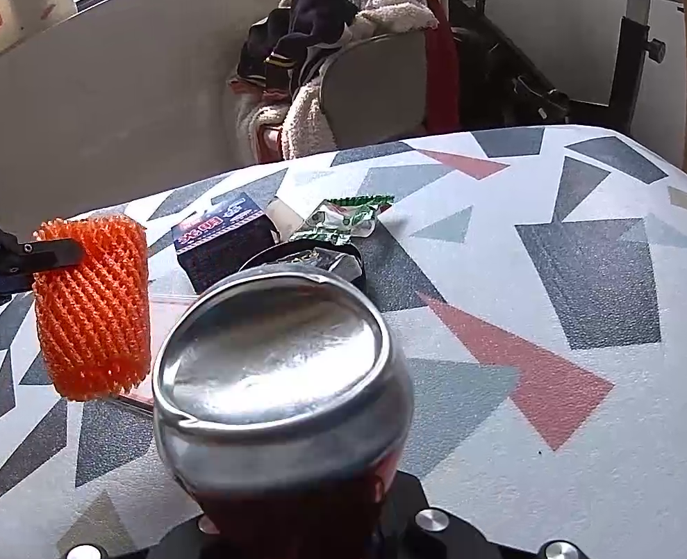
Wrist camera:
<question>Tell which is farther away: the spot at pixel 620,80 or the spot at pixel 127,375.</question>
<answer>the spot at pixel 620,80</answer>
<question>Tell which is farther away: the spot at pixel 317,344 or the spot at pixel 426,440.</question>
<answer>the spot at pixel 426,440</answer>
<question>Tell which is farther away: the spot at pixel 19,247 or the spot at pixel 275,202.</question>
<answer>the spot at pixel 275,202</answer>
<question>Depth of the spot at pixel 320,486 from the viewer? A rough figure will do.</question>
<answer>67 millimeters</answer>
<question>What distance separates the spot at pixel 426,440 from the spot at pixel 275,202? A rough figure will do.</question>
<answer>335 millimeters</answer>
